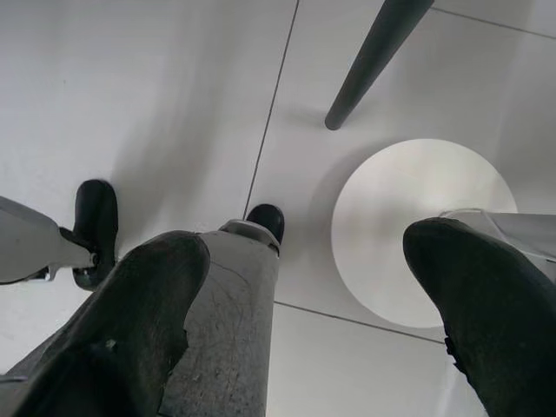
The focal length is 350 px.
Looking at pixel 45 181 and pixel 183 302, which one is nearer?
pixel 183 302

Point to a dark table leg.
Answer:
(373, 61)

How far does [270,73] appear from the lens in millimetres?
603

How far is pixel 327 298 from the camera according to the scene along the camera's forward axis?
1.961ft

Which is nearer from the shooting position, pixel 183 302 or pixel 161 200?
pixel 183 302

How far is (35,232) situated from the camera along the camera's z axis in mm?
364

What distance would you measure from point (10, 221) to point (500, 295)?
0.398m

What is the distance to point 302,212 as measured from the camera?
0.594 meters

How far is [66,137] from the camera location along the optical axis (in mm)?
604

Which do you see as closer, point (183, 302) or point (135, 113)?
point (183, 302)

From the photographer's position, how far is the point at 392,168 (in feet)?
1.876

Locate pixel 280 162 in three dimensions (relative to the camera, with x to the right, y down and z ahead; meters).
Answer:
(0.004, -0.073, 0.597)

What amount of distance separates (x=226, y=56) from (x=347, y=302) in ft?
1.553

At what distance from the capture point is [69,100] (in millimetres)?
608

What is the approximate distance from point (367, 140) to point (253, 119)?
19.7 cm

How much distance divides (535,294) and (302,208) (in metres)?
0.531

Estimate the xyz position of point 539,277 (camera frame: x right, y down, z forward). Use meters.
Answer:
(0.050, 0.014, 0.067)

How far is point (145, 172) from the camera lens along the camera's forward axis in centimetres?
59.9
